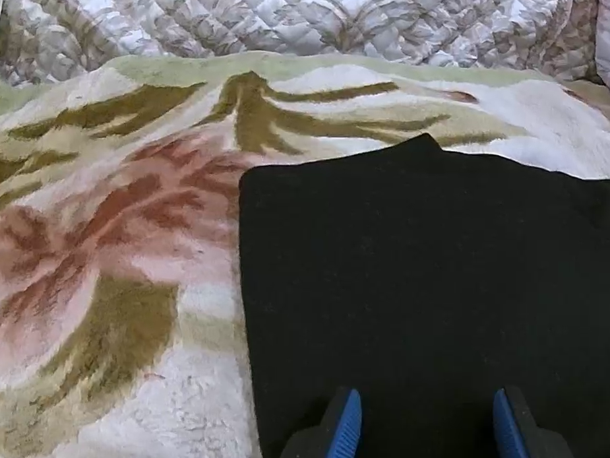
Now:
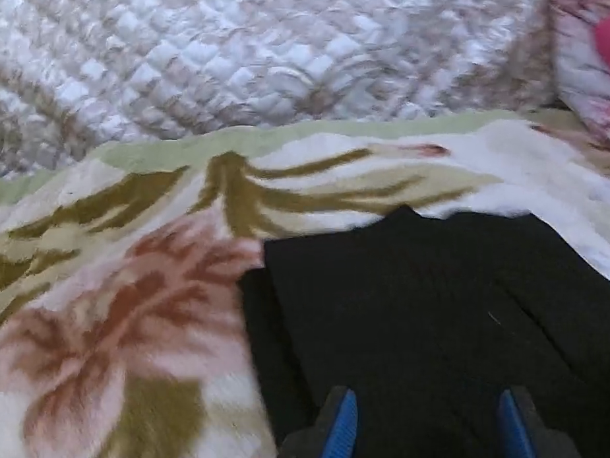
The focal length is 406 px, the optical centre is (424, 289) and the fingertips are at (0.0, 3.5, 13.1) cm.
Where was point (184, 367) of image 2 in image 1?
[162, 270]
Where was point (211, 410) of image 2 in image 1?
[182, 317]
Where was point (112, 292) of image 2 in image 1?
[103, 194]
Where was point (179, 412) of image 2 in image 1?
[146, 317]
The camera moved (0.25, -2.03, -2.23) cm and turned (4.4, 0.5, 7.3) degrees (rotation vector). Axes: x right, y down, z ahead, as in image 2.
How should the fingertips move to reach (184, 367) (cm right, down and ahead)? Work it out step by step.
In image 1: (162, 270)
Lens distortion: too large to triangulate
Depth by eye ≈ 17.5 cm
Right of the camera ≈ -12.0 cm
Down from the camera ≈ 3.9 cm
Offset = (right, down, depth) − fingertips = (-12.0, 3.9, 17.5) − (0.0, 3.5, 13.1) = (-12.0, 0.4, 4.4) cm
Would the fingertips close on that exact spot? no
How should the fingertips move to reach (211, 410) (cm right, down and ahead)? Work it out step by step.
In image 1: (182, 317)
Lens distortion: too large to triangulate
Depth by eye ≈ 16.2 cm
Right of the camera ≈ -9.8 cm
Down from the camera ≈ 5.5 cm
Offset = (right, down, depth) − fingertips = (-9.8, 5.5, 16.2) − (0.0, 3.5, 13.1) = (-9.8, 2.0, 3.1) cm
Would the fingertips close on that exact spot? no
